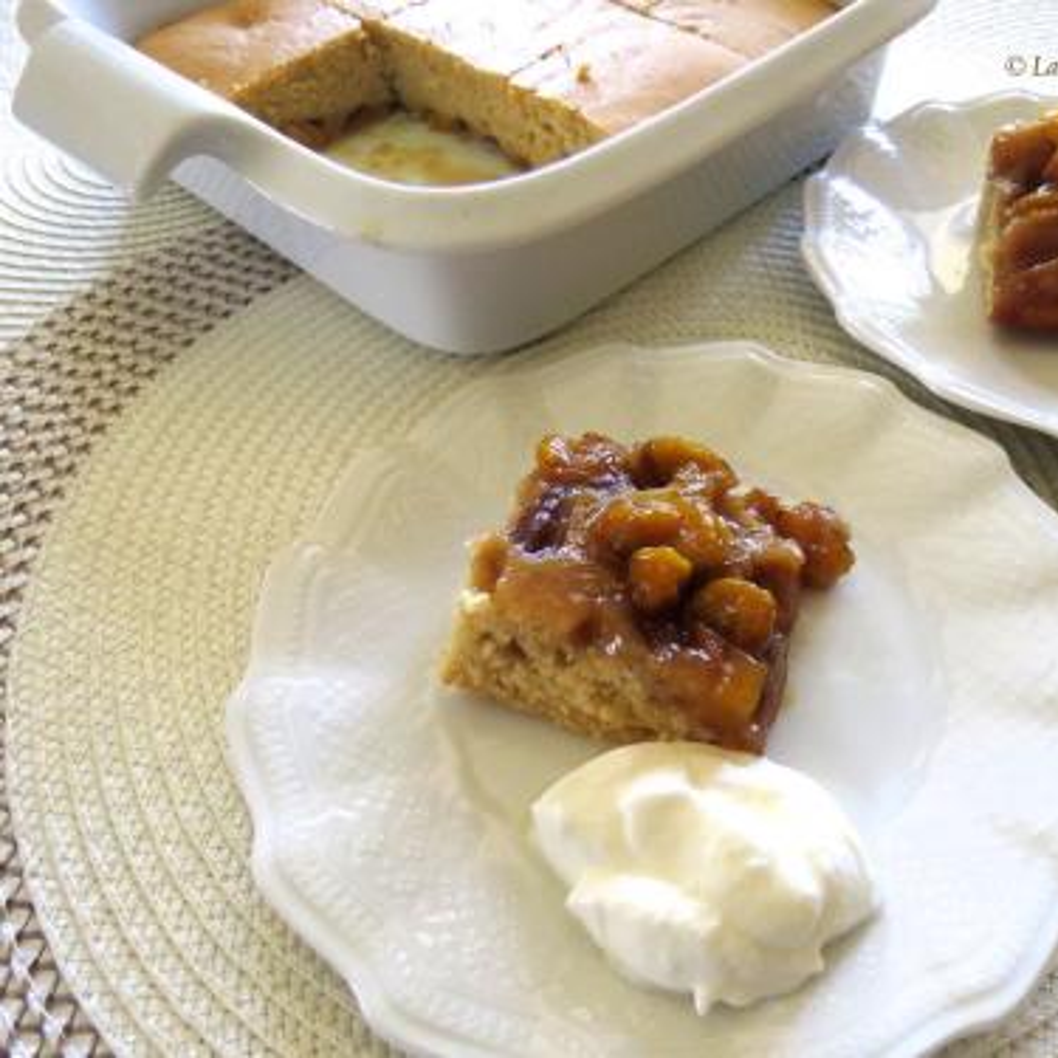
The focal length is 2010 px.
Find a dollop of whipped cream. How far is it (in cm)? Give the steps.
Location: (703, 867)
Opposite edges: (534, 808), (861, 921)
Apparent size = √((861 − 534)² + (921 − 808)²) = 346 px
Actual size ≈ 7.2 cm
Depth = focal length × actual size ÷ apparent size = 2010 × 7.2 ÷ 346 = 41.8 cm
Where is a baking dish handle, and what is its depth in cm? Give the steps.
Location: (119, 108)
Opposite edges: (23, 69), (246, 145)
Apparent size = √((246 − 23)² + (145 − 69)²) = 236 px
Actual size ≈ 5.9 cm
Depth = focal length × actual size ÷ apparent size = 2010 × 5.9 ÷ 236 = 50.2 cm
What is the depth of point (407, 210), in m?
0.489
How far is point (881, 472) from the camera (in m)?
0.514
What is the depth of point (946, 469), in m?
0.510
